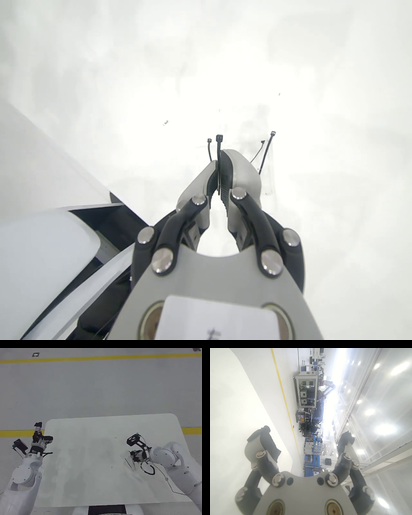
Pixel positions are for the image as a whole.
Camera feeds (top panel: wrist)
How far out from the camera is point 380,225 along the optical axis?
0.584 feet

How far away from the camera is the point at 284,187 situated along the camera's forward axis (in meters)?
0.200

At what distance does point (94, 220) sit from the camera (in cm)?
52.8

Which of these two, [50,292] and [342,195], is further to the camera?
[50,292]

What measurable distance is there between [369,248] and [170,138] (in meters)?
0.316

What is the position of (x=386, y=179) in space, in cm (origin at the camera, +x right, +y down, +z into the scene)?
(19.2, 2.4, 16.5)

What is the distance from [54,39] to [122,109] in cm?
16.9

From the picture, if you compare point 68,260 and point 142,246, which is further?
point 68,260

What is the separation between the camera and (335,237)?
7.75 inches

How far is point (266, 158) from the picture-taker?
0.197 m

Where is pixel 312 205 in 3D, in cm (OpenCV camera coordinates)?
(12.9, 6.4, 19.5)

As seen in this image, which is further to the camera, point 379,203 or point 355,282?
point 355,282

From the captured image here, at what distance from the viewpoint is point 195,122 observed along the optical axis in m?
0.213

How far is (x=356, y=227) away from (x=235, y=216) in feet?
0.665

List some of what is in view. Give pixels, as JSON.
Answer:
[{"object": "thin black plastic zip tie", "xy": [219, 141]}]

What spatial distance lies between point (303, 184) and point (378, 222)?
0.095 metres

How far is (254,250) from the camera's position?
0.205 feet

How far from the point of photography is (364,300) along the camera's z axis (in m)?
0.206
